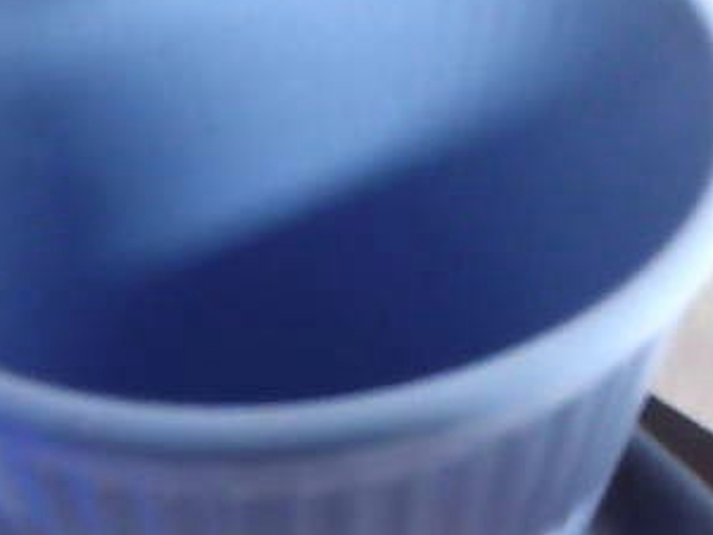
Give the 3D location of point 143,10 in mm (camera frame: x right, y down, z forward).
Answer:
(-25, -30, 121)

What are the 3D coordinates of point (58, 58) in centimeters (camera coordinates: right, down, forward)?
(-3.4, -2.3, 11.7)

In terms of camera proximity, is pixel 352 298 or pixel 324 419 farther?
pixel 352 298

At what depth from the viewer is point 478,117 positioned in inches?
5.00

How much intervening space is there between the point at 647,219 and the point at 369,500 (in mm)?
46

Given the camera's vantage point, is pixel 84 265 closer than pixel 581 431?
No

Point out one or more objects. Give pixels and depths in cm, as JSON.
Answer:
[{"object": "cup", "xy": [260, 322], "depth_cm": 15.6}]

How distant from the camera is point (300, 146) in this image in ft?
0.45

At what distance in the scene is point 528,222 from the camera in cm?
12.7

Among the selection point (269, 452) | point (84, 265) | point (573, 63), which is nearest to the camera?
point (269, 452)

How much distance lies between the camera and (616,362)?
0.07m

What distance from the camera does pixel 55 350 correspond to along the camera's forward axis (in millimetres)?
134

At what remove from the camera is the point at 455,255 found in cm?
14.0

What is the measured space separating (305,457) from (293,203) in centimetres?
8.1

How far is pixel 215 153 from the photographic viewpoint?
0.448 ft

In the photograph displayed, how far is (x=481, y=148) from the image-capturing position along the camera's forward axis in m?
0.13

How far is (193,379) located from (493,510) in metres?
0.09
